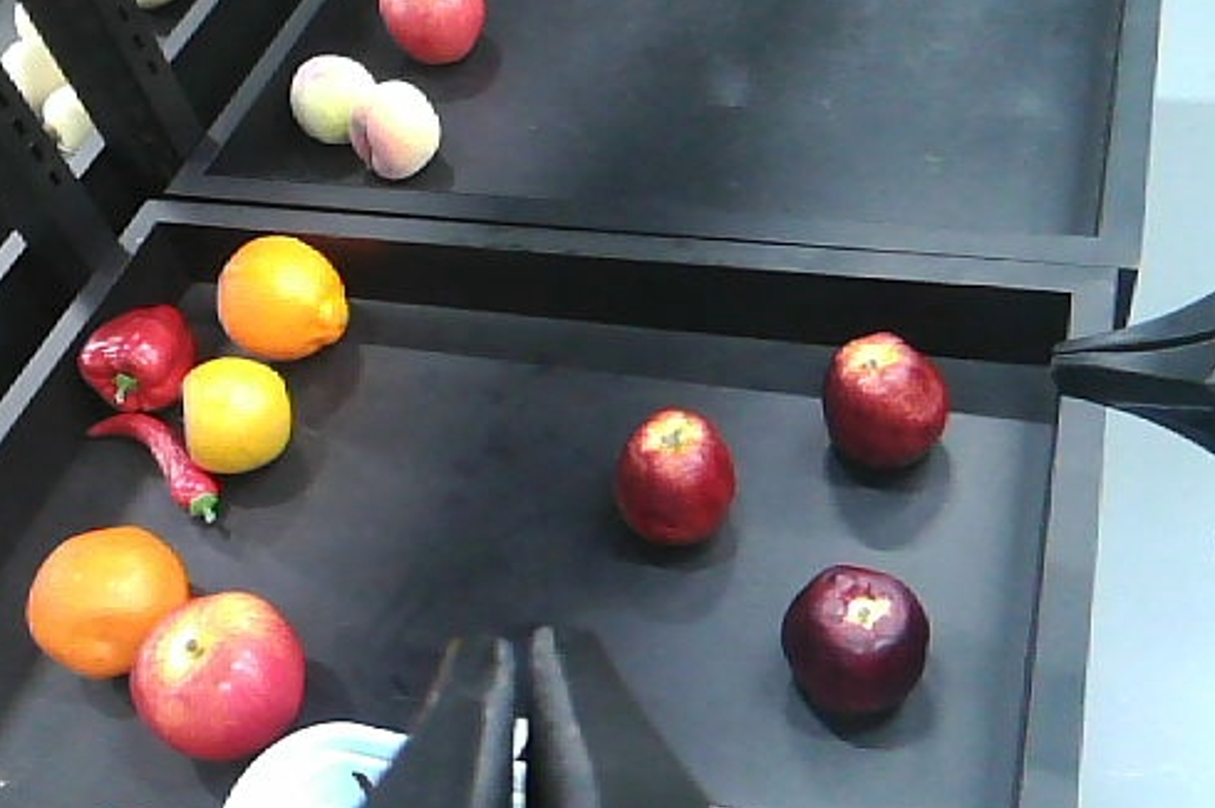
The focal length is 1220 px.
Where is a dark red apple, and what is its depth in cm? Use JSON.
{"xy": [854, 630], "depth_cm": 60.3}
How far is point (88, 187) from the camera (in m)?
1.064
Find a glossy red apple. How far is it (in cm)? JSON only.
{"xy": [219, 667], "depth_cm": 70.3}
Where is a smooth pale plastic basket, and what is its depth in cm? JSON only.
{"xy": [291, 799], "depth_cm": 60.9}
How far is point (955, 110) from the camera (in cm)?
88.1
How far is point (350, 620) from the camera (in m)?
0.700
